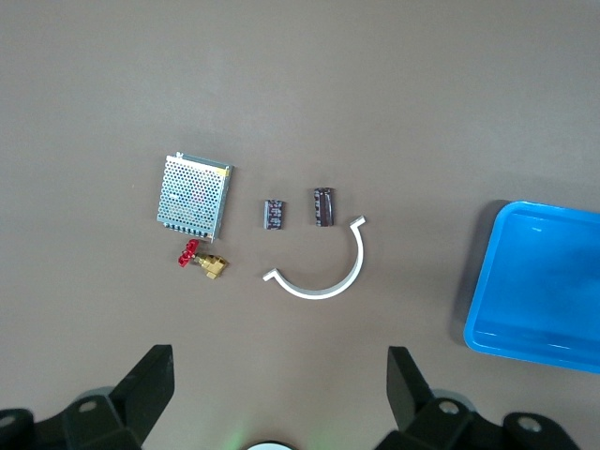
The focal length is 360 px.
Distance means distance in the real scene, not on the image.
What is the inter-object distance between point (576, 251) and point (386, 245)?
0.315m

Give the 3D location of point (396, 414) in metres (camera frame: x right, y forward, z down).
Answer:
(0.035, 0.135, 0.069)

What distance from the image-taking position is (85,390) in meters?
0.712

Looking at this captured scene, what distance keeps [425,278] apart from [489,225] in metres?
0.139

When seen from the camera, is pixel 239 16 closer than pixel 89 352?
Yes

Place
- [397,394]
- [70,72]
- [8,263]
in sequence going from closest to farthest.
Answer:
[397,394] < [70,72] < [8,263]

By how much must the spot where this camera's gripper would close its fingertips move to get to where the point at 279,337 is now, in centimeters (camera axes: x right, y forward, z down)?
(-3.2, 50.2, 13.8)

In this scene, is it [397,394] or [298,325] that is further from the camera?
[298,325]

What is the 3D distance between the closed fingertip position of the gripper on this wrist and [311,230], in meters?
0.465

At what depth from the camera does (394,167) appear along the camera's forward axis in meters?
0.596

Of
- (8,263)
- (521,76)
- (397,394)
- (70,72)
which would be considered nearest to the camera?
(397,394)

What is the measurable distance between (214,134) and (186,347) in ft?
1.295

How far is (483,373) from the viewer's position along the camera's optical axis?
657mm

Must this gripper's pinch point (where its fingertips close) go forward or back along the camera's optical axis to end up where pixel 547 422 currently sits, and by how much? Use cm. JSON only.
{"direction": "back", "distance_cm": 6.9}

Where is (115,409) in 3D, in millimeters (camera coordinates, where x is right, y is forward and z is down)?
(-57, 110, 55)

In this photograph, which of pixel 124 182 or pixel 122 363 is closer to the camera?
pixel 124 182

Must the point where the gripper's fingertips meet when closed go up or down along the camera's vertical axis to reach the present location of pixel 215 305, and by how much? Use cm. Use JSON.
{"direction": "down", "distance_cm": 7.6}

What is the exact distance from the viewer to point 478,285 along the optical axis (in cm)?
59.4

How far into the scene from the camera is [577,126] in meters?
0.568

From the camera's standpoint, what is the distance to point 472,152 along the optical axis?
585 millimetres

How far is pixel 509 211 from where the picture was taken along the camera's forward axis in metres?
0.567

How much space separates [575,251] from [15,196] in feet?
3.200

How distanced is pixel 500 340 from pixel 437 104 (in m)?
0.417

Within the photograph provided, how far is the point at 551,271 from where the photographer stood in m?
0.612

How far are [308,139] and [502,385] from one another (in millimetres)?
565

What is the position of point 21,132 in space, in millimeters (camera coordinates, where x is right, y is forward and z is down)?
(-486, 621, -166)

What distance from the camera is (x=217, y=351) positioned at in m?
0.679
